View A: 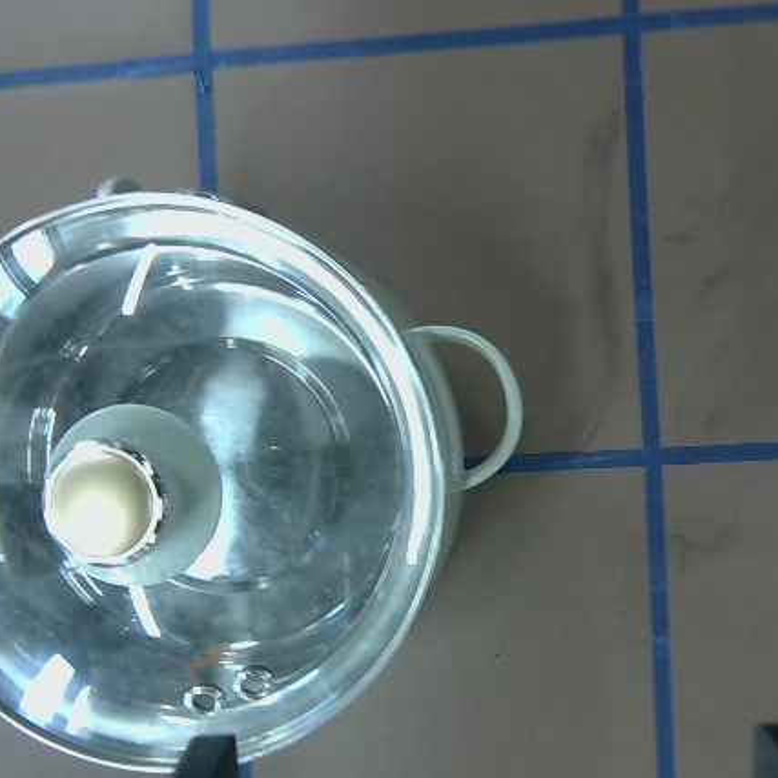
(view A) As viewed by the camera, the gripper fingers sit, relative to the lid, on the right.
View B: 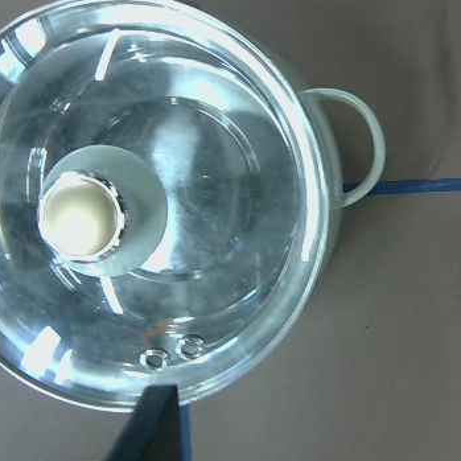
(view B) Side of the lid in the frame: left.
